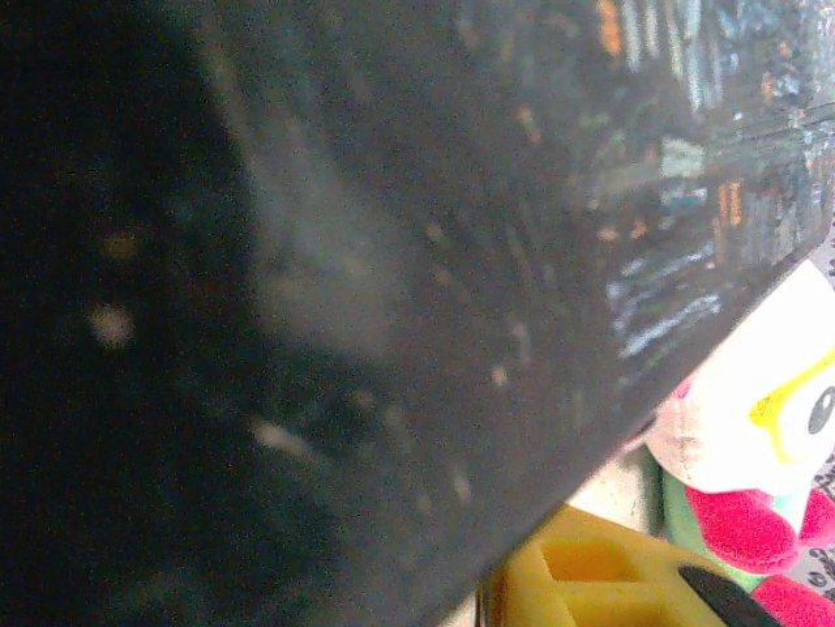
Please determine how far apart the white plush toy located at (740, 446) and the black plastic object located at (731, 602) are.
I get 163mm.
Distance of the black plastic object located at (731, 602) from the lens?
Somewhere near 54mm.
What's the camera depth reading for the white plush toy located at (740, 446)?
Its depth is about 190mm.
